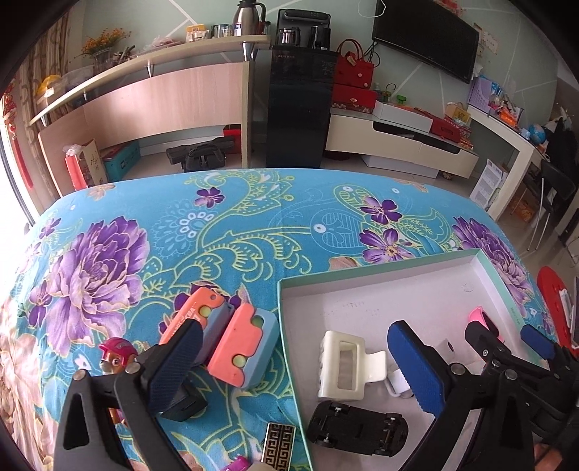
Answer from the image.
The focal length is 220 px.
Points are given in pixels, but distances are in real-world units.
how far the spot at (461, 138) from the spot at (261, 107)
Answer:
Approximately 152.9 cm.
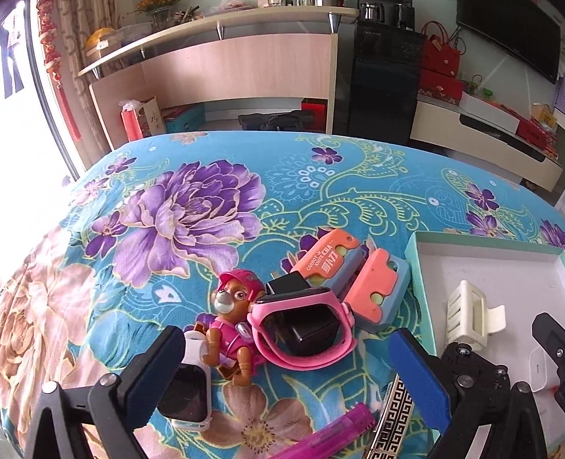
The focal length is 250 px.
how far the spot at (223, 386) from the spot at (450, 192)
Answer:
Approximately 35.0 cm.
